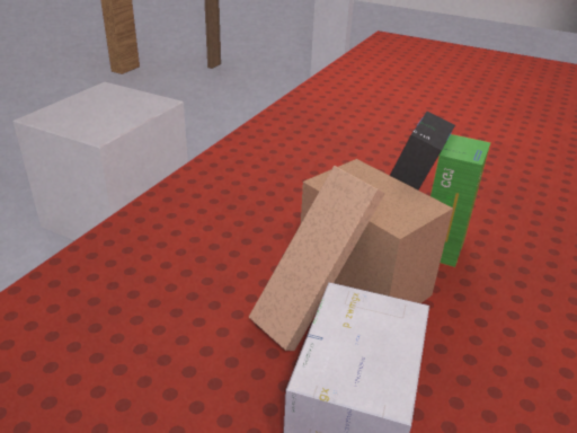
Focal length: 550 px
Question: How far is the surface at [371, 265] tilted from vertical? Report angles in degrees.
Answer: 0

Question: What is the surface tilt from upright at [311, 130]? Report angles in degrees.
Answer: 90

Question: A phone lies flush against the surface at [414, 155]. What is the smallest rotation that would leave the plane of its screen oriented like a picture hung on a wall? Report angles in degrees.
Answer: 0

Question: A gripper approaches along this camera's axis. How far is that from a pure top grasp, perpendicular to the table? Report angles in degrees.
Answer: 56

